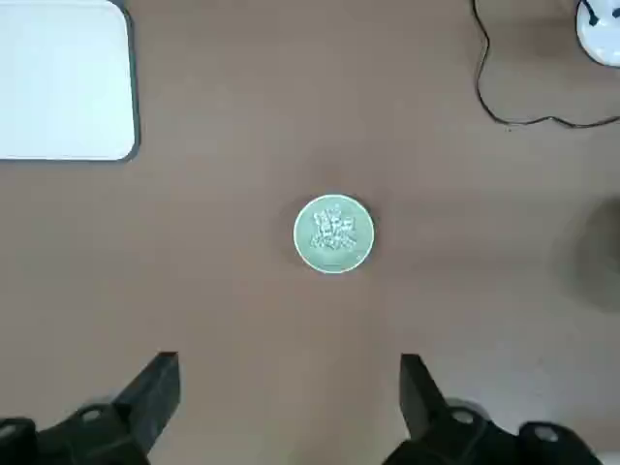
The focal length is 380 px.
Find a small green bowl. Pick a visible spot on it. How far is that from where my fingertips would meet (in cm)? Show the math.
Where the fingertips would meet: at (291, 359), depth ≈ 15.6 cm
Small green bowl: at (333, 234), depth ≈ 59.4 cm
Ahead = object depth − fingertip depth = 59.4 − 15.6 = 43.8 cm
Right of the fingertips ≈ 4.3 cm
Down from the fingertips ≈ -5.5 cm
Distance = √(ahead² + right² + down²) = √(43.8² + 4.3² + (-5.5)²) = 44.4 cm
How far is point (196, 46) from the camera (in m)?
0.58
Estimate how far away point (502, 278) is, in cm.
61.6
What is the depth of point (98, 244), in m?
0.64
